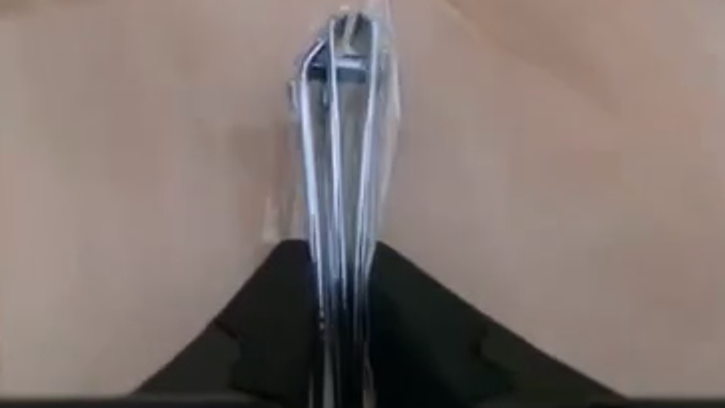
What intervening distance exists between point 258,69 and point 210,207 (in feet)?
0.087

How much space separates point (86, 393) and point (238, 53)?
63 mm

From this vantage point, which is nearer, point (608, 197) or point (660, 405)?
point (660, 405)

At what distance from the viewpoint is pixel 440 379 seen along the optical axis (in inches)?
2.62

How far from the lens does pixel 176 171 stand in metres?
0.108

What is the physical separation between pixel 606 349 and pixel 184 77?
8.4 cm

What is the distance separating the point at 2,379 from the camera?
9.8cm

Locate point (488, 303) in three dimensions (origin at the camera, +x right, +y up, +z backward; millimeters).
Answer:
(20, -16, -109)

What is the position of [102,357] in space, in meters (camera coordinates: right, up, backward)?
(-0.042, -0.025, -0.100)

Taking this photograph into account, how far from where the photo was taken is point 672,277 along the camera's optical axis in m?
0.114

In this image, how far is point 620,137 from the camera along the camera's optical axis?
0.119m

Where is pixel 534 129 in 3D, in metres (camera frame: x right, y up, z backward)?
(0.029, 0.013, -0.117)

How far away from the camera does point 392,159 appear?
4.42 inches

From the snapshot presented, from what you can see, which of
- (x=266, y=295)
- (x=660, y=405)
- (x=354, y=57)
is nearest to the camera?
(x=660, y=405)

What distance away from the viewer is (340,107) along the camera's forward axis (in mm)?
104

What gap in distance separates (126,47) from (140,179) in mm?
25

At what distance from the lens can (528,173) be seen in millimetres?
115

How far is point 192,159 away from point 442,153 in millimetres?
43

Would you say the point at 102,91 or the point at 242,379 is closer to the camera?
the point at 242,379

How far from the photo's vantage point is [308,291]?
8.8 cm

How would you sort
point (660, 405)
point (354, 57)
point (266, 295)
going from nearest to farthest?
point (660, 405) < point (266, 295) < point (354, 57)

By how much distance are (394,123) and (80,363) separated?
0.214 ft
